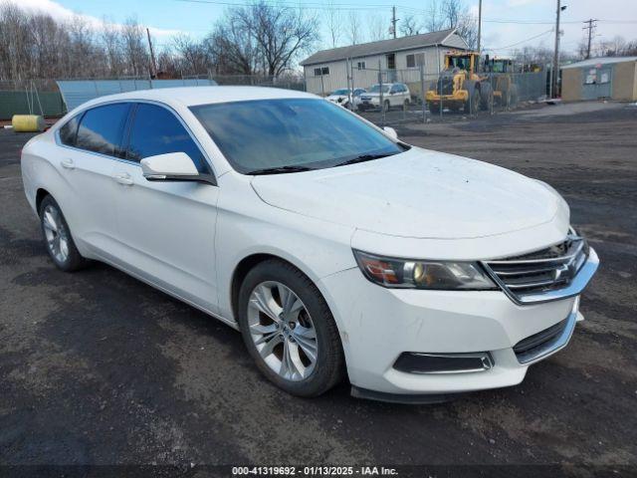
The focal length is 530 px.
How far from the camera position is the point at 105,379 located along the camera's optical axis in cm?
320

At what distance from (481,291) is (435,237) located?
1.01 feet

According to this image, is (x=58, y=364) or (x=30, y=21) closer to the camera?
(x=58, y=364)

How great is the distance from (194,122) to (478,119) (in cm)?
2384

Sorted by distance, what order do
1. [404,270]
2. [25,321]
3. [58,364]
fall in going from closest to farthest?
[404,270]
[58,364]
[25,321]

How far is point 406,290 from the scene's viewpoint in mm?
2344

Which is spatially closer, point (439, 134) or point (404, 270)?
point (404, 270)

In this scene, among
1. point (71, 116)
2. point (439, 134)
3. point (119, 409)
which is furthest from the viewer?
point (439, 134)

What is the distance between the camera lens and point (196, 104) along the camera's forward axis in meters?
3.61

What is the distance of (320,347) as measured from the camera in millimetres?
2641

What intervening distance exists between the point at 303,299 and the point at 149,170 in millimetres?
1222

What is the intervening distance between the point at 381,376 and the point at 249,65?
61441 millimetres

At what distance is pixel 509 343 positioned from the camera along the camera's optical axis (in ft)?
7.89

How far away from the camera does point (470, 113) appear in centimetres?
2728

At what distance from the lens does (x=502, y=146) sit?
525 inches

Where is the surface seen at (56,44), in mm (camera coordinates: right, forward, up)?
(-27720, 56312, 20567)

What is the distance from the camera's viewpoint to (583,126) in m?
18.0

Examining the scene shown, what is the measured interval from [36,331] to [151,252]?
3.65ft

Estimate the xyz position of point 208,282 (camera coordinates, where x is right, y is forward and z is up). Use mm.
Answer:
(-672, 3254, -264)

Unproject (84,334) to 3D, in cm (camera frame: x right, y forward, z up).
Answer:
(-169, 383, -68)

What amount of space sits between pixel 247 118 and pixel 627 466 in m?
2.87

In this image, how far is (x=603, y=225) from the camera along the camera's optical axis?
588 centimetres

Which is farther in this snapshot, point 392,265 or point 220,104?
point 220,104
